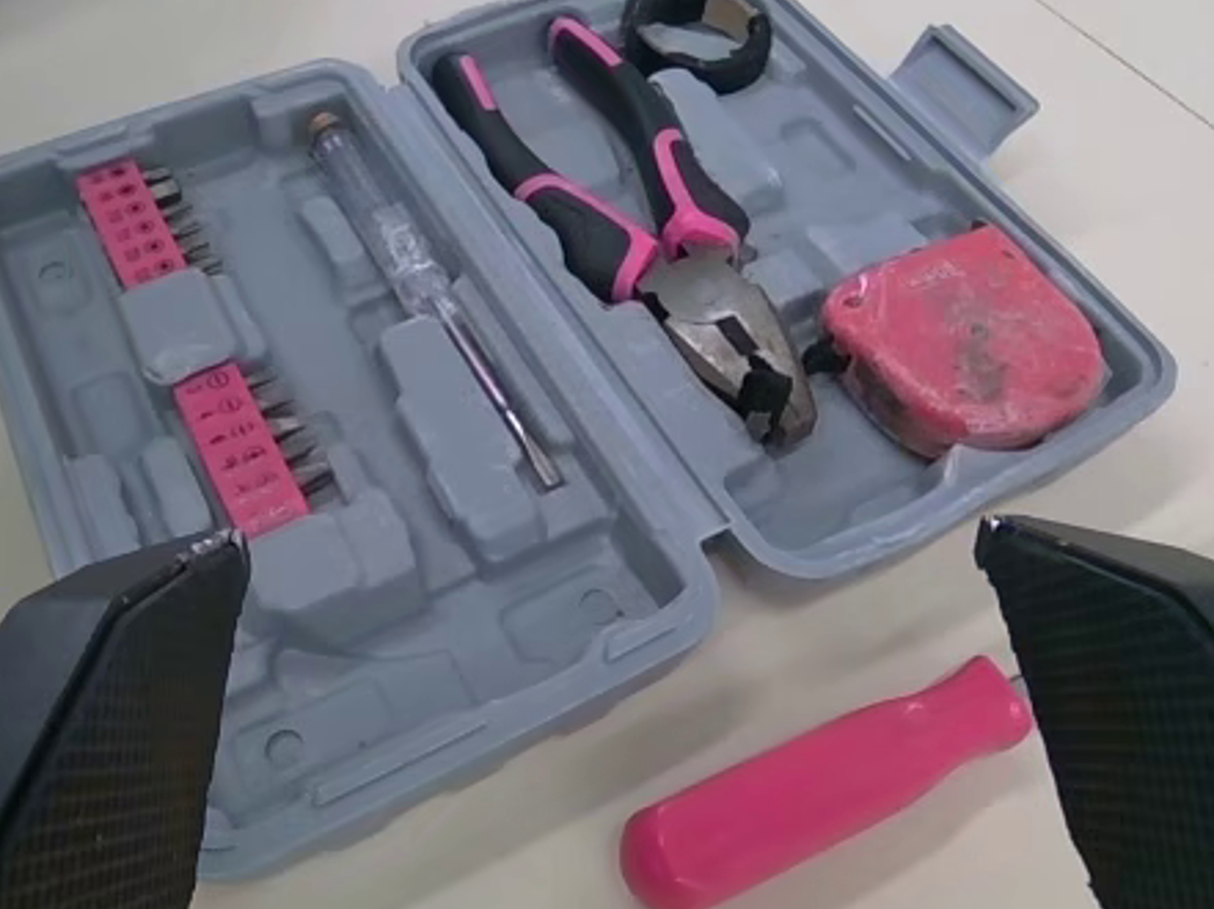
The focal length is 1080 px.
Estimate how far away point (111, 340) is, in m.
0.260
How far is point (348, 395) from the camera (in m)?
0.252
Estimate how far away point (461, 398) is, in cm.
24.8
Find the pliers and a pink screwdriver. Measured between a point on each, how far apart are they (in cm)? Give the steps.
Pliers: pixel (684, 276), depth ~ 26.6 cm
Pink screwdriver: pixel (708, 841), depth ~ 18.9 cm
Difference in the image plane ~ 11.3 cm
Depth difference = 26.6 - 18.9 = 7.7 cm
Straight-line distance = sqrt(difference in the image plane**2 + depth difference**2) = sqrt(11.3**2 + 7.7**2) = 13.7 cm
